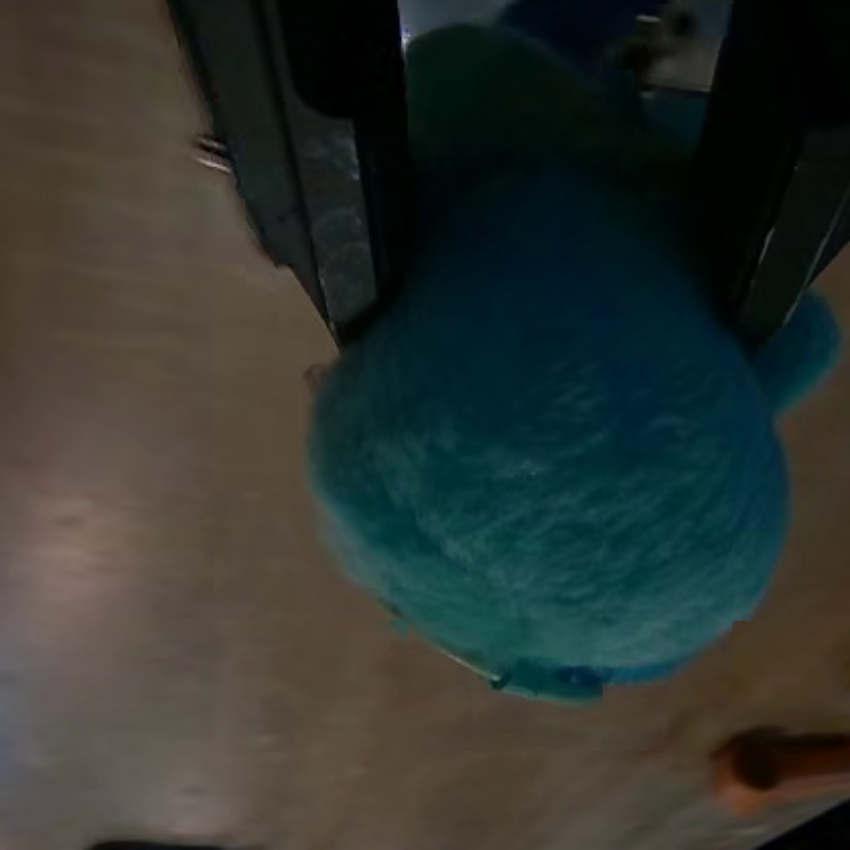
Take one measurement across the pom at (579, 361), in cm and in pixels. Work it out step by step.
True span ≈ 6.8 cm
Edges: (491, 681), (643, 133)
Span in the image = √((643 − 491)² + (681 − 133)²) = 569 px
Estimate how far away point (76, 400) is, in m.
0.259
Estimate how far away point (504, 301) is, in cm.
8.0
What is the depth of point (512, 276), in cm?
8.1
